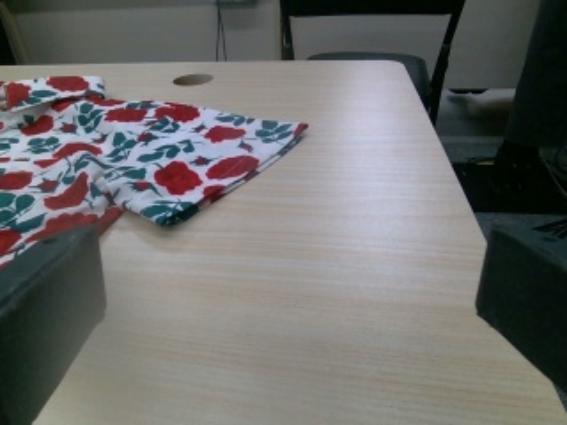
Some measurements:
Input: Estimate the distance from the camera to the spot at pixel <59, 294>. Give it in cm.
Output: 7.1 centimeters.
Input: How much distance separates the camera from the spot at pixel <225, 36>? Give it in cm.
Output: 146.5 centimeters.
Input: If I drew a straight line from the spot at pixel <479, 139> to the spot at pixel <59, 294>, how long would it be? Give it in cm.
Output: 191.9 centimeters.
